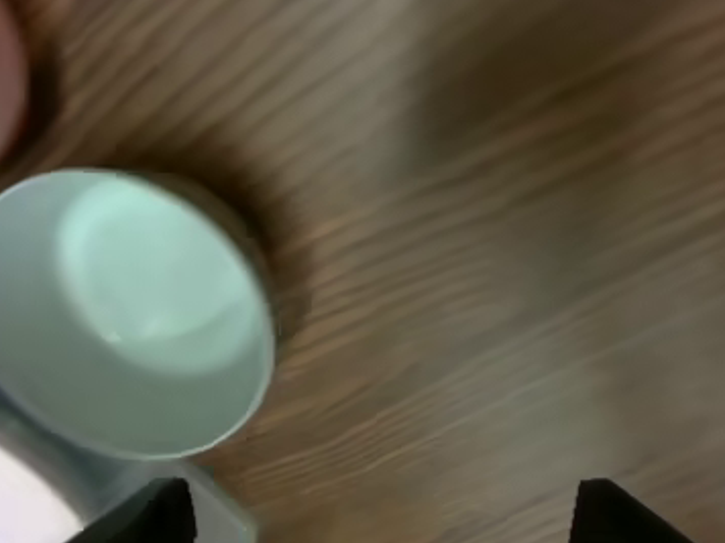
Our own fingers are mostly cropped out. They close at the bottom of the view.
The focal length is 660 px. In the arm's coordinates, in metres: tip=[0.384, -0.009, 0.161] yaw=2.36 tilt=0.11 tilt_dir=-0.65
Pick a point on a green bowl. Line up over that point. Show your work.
Green bowl: pixel (117, 310)
Spot straight below the gripper: (423, 176)
Gap right in the picture ≈ -0.132 m
Gap up in the picture ≈ -0.067 m
Picture right, in the arm's axes = (cos(yaw), sin(yaw)) = (cos(2.36), sin(2.36)) = (-0.710, 0.704)
Picture up, in the arm's axes = (-sin(yaw), cos(yaw)) = (-0.704, -0.710)
Move = gap right · picture right + gap up · picture up = -0.132 · (-0.710, 0.704) + (-0.067) · (-0.704, -0.710) = (0.141, -0.045) m
New position = tip + move = (0.384, -0.009) + (0.141, -0.045) = (0.525, -0.054) m
Length of the move = √(0.141² + (-0.045)²) = 0.148 m
Lined up before moving (within 0.02 m)? 0.148 ≥ 0.02, so no
